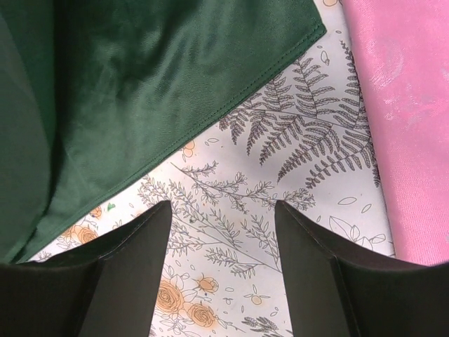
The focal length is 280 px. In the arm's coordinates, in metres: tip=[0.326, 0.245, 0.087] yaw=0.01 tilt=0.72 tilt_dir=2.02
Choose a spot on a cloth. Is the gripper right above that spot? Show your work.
Cloth: pixel (401, 59)
Going straight down, the gripper lands at: (256, 176)
Gap right in the picture ≈ 0.087 m
Gap up in the picture ≈ 0.079 m
Picture right, in the arm's axes = (cos(yaw), sin(yaw)) = (cos(0.01), sin(0.01)) = (1.000, 0.010)
Picture up, in the arm's axes = (-sin(yaw), cos(yaw)) = (-0.010, 1.000)
Move = gap right × picture right + gap up × picture up = 0.087 × (1.000, 0.010) + 0.079 × (-0.010, 1.000) = (0.086, 0.080) m
Goal = tip + move = (0.326, 0.245) + (0.086, 0.080) = (0.412, 0.325) m
Distance to move = √(0.086² + 0.080²) = 0.117 m
Lined up (within 0.02 m)? 0.117 ≥ 0.02, so no
